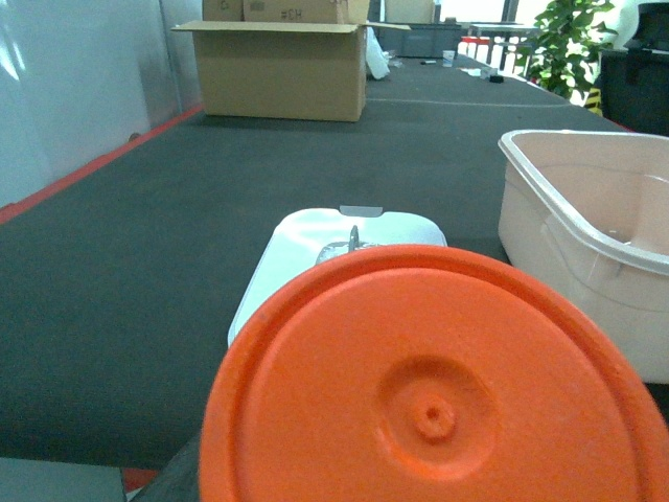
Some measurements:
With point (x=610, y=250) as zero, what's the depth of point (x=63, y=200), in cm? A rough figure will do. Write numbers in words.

forty-two centimetres

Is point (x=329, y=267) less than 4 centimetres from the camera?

no

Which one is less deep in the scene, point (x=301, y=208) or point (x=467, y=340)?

point (x=467, y=340)

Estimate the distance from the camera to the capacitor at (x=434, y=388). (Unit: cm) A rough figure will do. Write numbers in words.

eight centimetres

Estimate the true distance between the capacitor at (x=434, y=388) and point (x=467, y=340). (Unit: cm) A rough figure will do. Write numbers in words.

one centimetre

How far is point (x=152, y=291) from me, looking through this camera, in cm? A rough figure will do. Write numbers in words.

forty-nine centimetres

